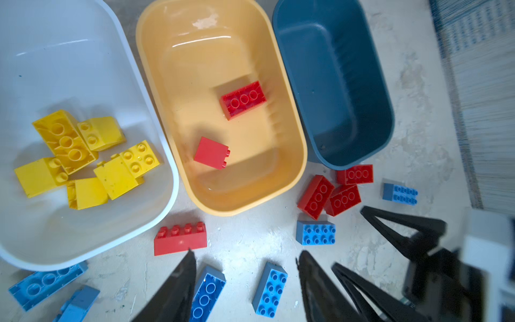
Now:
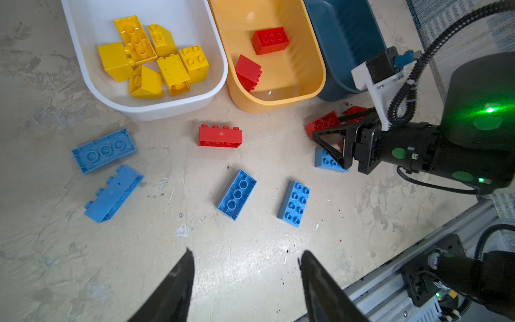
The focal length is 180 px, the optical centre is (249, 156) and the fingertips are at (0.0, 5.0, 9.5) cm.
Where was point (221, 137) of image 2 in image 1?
[181, 246]
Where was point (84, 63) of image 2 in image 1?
out of view
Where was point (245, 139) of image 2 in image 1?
[214, 226]
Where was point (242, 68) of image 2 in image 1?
[204, 155]
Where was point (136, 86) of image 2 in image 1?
[75, 201]
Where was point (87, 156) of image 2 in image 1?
[28, 291]
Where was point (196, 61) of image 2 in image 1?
[143, 164]
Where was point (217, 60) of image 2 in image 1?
[166, 167]
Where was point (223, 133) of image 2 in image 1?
[183, 241]
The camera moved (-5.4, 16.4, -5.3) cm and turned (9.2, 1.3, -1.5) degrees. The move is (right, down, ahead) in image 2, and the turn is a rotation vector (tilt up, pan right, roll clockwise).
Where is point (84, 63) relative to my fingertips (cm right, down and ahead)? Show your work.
Match in image 1: out of view, so can't triangulate
Depth by eye ≈ 19.2 cm
Right of the camera ≈ -17.7 cm
Down from the camera ≈ -9.4 cm
Offset = (right, down, depth) − fingertips = (-17.7, -9.4, 19.2) − (0.0, 5.0, 9.5) = (-17.7, -14.4, 9.7) cm
Between the fingers? no
